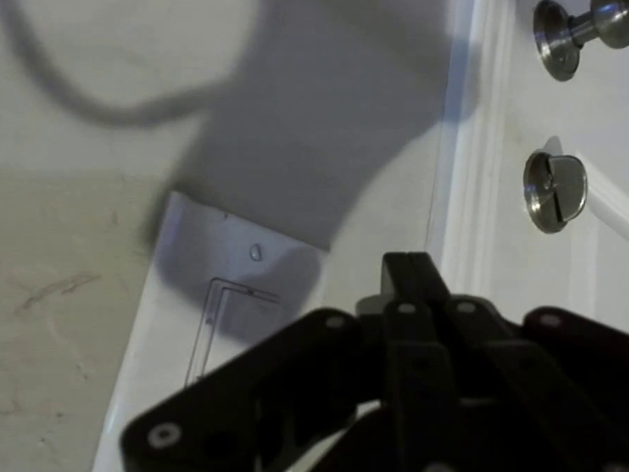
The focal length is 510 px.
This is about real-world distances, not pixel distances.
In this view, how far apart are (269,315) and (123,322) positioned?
0.058m

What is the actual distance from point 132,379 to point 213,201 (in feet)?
0.241

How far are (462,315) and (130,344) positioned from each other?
0.376 ft

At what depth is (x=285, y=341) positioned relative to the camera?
0.369 ft

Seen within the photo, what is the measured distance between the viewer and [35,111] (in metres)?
0.169

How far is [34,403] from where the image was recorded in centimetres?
15.9

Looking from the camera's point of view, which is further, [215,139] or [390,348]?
[215,139]

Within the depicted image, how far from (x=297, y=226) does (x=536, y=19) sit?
314 mm

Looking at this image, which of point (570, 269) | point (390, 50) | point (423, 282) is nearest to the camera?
point (423, 282)

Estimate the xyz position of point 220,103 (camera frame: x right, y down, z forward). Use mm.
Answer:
(-39, -55, 212)

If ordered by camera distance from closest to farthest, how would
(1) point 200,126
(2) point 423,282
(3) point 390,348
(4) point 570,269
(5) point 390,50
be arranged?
(3) point 390,348, (2) point 423,282, (1) point 200,126, (5) point 390,50, (4) point 570,269

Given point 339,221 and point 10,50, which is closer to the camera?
point 10,50

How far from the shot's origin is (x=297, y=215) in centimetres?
23.1

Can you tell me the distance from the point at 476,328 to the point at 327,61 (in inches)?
6.94

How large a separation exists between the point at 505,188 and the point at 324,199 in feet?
0.572

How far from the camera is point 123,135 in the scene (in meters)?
0.186

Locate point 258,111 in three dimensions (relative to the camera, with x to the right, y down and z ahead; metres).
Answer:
(-0.024, -0.054, 0.224)

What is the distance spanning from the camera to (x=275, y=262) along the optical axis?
217 mm

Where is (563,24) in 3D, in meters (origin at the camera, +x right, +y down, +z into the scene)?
(0.205, -0.173, 0.422)

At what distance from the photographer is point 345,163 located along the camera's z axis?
0.253 m

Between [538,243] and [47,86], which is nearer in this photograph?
[47,86]

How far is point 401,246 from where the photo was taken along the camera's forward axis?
0.273 m

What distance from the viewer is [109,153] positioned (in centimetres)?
18.3
